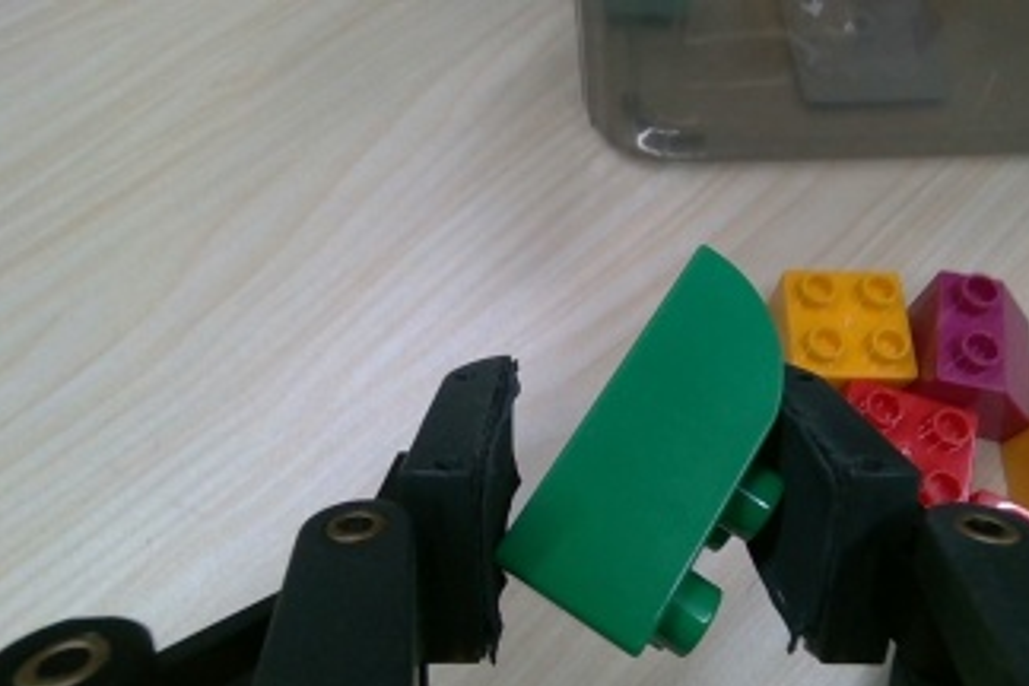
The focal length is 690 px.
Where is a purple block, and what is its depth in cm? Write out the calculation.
Pixel: (979, 328)
Edges: (967, 273), (975, 412)
Size in the image = √((975 − 967)² + (412 − 273)²) = 139 px
Physical size ≈ 3.5 cm
Distance = focal length × physical size / size in the image = 690 × 3.5 / 139 = 17.4 cm
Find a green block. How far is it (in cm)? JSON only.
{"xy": [652, 477], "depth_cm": 8.5}
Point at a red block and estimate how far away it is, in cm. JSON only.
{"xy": [916, 433], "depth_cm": 16.8}
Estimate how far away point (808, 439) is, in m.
0.083
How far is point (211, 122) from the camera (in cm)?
24.0
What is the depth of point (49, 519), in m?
0.184
